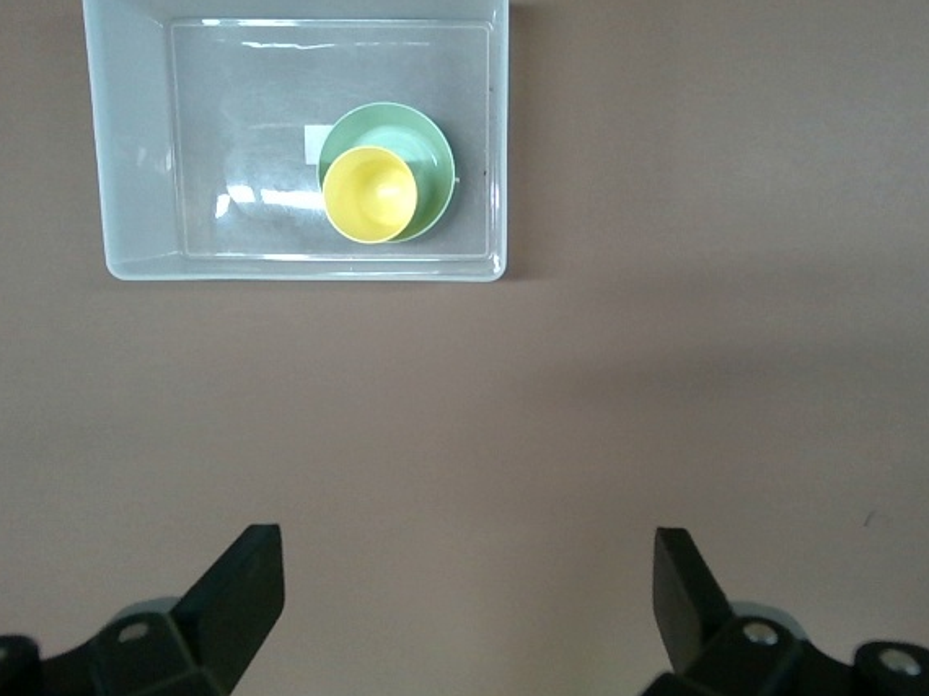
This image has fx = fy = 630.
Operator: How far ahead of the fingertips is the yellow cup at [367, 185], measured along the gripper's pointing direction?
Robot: approximately 37.0 cm
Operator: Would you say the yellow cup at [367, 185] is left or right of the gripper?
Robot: left
